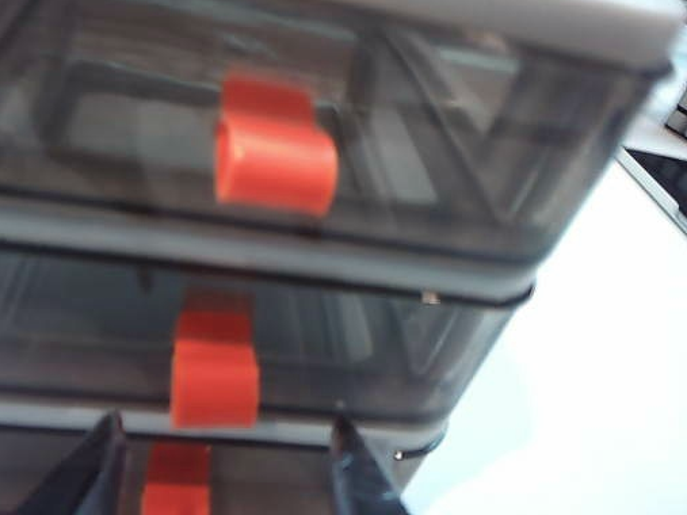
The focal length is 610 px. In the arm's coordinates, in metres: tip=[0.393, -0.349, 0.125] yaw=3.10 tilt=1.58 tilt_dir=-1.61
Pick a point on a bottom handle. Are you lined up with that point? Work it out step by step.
Bottom handle: at (176, 487)
Where the gripper would land if lowered vertically: below the image
Error right in the image ≈ -0.004 m
Error up in the image ≈ 0.031 m
Image right, in the arm's axes = (cos(yaw), sin(yaw)) = (cos(3.10), sin(3.10)) = (-0.999, 0.042)
Image up, in the arm's axes = (-sin(yaw), cos(yaw)) = (-0.042, -0.999)
Move = error right × image right + error up × image up = -0.004 × (-0.999, 0.042) + 0.031 × (-0.042, -0.999) = (0.003, -0.031) m
Target = tip + move = (0.393, -0.349) + (0.003, -0.031) = (0.396, -0.380) m
Distance to move = √(0.003² + (-0.031)²) = 0.031 m
Lined up (within 0.02 m)? 0.031 ≥ 0.02, so no
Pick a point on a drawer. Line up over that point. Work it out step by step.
Drawer: at (49, 319)
Where the gripper would land if lowered vertically: below the image
Error right in the image ≈ -0.037 m
Error up in the image ≈ 0.030 m
Image right, in the arm's axes = (cos(yaw), sin(yaw)) = (cos(3.10), sin(3.10)) = (-0.999, 0.042)
Image up, in the arm's axes = (-sin(yaw), cos(yaw)) = (-0.042, -0.999)
Move = error right × image right + error up × image up = -0.037 × (-0.999, 0.042) + 0.030 × (-0.042, -0.999) = (0.036, -0.032) m
Target = tip + move = (0.393, -0.349) + (0.036, -0.032) = (0.429, -0.381) m
Distance to move = √(0.036² + (-0.032)²) = 0.048 m
Lined up already (within 0.02 m)? 0.048 ≥ 0.02, so no
